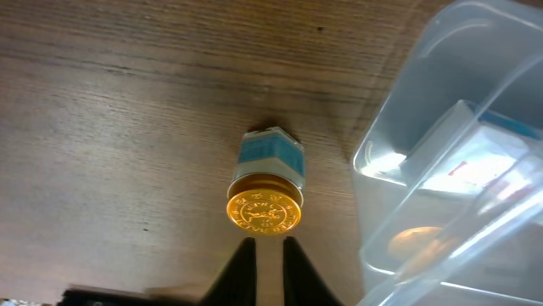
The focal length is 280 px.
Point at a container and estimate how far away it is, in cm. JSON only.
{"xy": [265, 195], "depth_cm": 13.3}
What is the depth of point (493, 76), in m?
0.140
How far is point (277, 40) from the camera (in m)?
0.136
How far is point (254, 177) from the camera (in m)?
0.137
